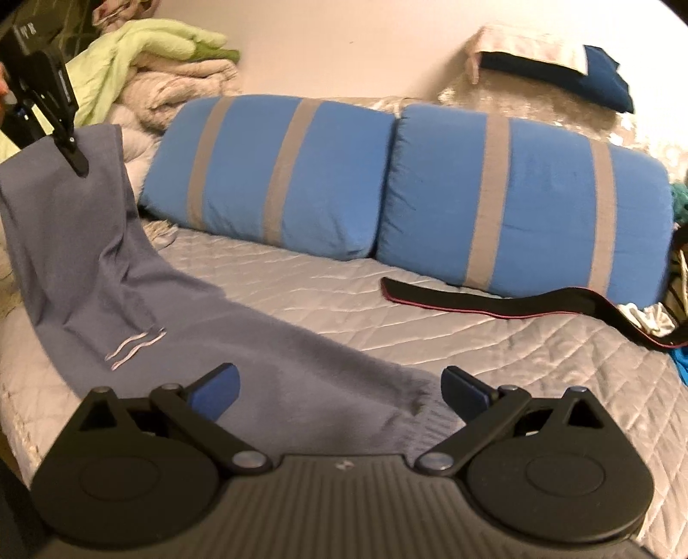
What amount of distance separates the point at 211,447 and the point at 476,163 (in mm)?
556

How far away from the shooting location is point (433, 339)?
39.3 cm

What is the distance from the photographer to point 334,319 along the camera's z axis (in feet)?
1.343

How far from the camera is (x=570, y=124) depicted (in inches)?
19.06

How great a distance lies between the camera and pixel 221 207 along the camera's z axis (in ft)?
2.089

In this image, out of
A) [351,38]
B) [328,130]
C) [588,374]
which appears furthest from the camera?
[351,38]

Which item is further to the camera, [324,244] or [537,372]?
[324,244]

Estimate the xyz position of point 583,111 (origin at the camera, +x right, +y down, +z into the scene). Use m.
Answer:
(0.522, -0.390, 0.456)

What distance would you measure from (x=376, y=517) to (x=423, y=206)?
0.531 metres

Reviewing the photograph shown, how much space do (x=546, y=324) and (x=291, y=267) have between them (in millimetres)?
428

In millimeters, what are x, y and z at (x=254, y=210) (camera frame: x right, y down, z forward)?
(-176, -164, 619)

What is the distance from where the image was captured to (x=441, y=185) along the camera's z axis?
1.660 feet

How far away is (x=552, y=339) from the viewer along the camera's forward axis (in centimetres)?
36.9

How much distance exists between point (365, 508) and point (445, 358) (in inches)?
13.18

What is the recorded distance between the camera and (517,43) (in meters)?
0.420

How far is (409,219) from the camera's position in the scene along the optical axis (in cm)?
53.6

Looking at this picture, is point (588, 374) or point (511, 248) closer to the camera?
point (588, 374)

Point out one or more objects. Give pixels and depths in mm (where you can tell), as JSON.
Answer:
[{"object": "long grey-blue garment", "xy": [128, 275]}, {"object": "black strap", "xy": [494, 301], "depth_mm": 463}, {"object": "quilted bed", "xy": [387, 310], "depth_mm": 451}]
